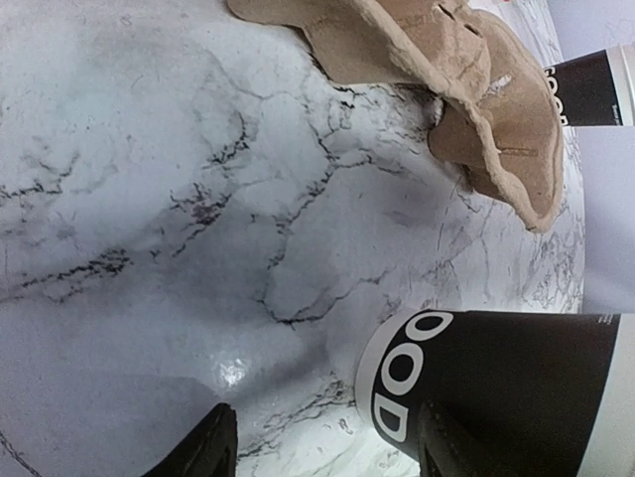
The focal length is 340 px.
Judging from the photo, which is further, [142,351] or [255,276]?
[255,276]

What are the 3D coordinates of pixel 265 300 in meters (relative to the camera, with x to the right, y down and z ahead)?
(-0.019, 0.018, 0.107)

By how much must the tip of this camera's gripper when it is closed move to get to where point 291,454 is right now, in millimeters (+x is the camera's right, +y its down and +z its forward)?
(-14, 28, 20)

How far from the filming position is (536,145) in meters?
0.166

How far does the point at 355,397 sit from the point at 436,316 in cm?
4.8

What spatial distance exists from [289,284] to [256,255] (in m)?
0.016

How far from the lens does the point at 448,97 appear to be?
11.0 cm

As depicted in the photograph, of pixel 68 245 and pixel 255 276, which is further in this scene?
pixel 255 276

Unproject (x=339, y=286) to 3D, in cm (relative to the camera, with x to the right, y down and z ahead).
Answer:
(0.6, 1.6, 12.5)

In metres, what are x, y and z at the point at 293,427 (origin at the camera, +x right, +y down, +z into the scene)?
(-0.011, 0.069, 0.113)

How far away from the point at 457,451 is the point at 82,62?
140 mm

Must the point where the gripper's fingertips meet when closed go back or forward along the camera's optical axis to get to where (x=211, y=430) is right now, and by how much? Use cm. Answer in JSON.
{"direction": "back", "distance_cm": 1.8}

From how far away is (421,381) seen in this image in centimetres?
10.3

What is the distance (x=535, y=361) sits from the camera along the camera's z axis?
76 mm

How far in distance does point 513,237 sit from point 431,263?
0.385ft

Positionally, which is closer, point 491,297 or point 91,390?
point 91,390

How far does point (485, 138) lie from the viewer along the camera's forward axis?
0.114 meters

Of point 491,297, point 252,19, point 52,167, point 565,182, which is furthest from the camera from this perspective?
point 565,182

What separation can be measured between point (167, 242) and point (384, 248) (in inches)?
3.44

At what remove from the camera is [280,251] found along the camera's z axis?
0.360 feet

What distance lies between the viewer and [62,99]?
66 millimetres

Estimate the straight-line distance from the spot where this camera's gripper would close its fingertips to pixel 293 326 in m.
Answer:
0.034

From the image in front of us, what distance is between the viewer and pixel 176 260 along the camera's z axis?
0.292 feet

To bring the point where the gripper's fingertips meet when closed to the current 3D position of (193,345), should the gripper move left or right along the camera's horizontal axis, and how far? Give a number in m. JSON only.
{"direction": "left", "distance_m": 0.040}

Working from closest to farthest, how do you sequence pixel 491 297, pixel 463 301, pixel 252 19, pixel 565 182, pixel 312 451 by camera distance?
pixel 252 19 < pixel 312 451 < pixel 463 301 < pixel 491 297 < pixel 565 182

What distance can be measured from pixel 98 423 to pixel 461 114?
164 mm

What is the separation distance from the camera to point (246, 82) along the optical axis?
10.0 cm
